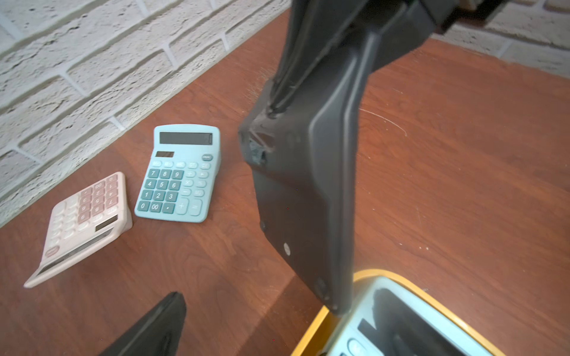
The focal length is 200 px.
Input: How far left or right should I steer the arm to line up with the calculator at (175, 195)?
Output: 6.2in left.
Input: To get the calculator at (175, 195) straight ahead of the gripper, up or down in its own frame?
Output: Down.
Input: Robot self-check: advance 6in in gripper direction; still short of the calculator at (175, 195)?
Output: Yes.
